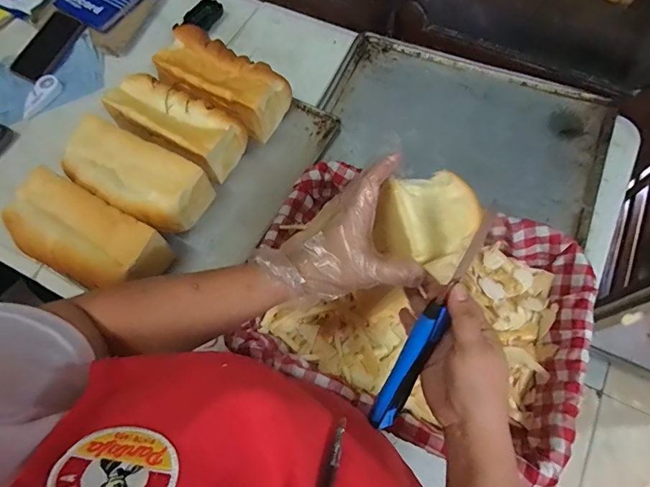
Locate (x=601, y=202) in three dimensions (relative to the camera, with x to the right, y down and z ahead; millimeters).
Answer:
(425, -64, 639)

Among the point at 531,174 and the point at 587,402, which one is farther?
the point at 587,402

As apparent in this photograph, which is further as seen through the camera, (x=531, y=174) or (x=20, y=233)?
(x=531, y=174)

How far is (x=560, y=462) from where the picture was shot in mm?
432

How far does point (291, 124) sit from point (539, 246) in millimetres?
433

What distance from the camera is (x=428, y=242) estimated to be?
1.268ft

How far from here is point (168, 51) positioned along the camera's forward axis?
68.2 centimetres

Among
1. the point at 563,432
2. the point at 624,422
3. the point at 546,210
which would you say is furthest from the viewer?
the point at 624,422

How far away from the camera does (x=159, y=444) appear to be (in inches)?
7.86

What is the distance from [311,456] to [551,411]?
1.169 ft

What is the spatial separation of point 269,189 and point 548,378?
0.48 metres

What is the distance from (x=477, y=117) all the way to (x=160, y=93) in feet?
1.74

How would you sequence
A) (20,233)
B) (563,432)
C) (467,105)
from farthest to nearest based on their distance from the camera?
(467,105) → (20,233) → (563,432)

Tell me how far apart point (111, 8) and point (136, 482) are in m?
0.92

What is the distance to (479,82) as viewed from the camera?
73.9 cm

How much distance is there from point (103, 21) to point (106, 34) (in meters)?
0.04

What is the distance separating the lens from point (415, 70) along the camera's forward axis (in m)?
0.76

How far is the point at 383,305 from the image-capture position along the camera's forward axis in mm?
560

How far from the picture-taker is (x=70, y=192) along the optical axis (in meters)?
0.58

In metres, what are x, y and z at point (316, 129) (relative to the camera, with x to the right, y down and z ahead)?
(-0.015, -0.194, 0.706)

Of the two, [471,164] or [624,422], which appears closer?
[471,164]

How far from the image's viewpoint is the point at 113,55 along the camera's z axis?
80.3 centimetres

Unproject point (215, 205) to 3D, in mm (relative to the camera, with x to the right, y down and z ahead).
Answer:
(-178, -63, 676)
